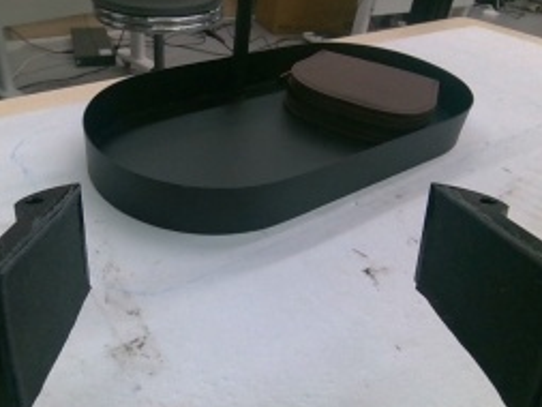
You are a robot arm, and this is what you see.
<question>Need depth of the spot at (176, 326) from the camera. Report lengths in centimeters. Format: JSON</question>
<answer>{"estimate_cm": 19}</answer>
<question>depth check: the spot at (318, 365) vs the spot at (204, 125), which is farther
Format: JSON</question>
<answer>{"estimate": "spot at (204, 125)"}</answer>
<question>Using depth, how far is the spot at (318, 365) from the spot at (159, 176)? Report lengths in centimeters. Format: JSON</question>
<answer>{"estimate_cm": 14}</answer>
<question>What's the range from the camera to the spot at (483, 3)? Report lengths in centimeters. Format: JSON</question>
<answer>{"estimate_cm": 376}</answer>
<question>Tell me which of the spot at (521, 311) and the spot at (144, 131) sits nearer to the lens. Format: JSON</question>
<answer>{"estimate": "spot at (521, 311)"}</answer>
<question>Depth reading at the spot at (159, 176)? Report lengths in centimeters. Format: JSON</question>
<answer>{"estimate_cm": 27}</answer>
